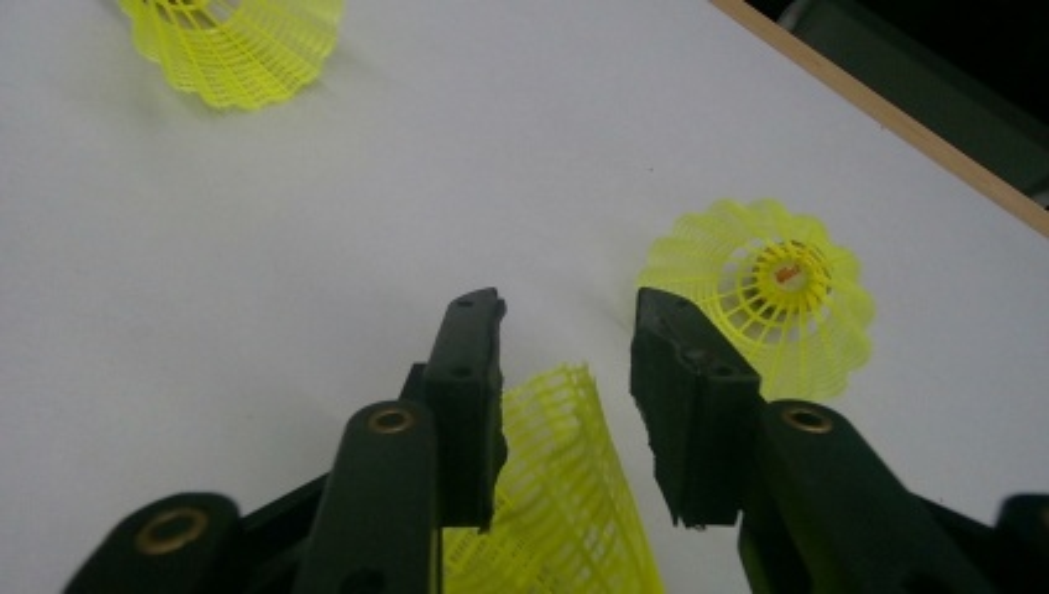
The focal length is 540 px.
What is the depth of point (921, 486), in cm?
18.1
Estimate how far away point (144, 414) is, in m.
0.120
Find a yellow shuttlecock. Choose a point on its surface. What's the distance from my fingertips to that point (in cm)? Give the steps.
Where the fingertips would meet: pixel (566, 328), depth: about 11.2 cm
Yellow shuttlecock: pixel (748, 258), depth: about 18.8 cm
Forward = object depth - fingertip depth = 18.8 - 11.2 = 7.6 cm
Right of the fingertips: about 7.0 cm
Down from the fingertips: about -2.0 cm
Straight-line distance = sqrt(forward^2 + right^2 + down^2) = sqrt(7.6^2 + 7.0^2 + (-2.0)^2) = 10.5 cm
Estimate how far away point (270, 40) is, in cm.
18.4
